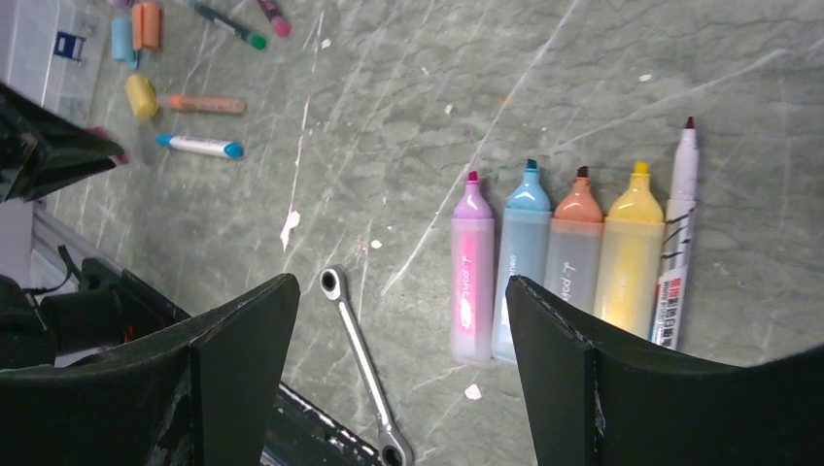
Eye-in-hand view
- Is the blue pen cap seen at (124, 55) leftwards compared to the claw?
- yep
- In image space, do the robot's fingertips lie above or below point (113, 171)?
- below
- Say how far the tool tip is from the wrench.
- approx. 16.0 centimetres
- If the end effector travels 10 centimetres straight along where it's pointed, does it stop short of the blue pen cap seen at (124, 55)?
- yep
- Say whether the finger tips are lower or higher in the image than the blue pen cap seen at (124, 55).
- lower
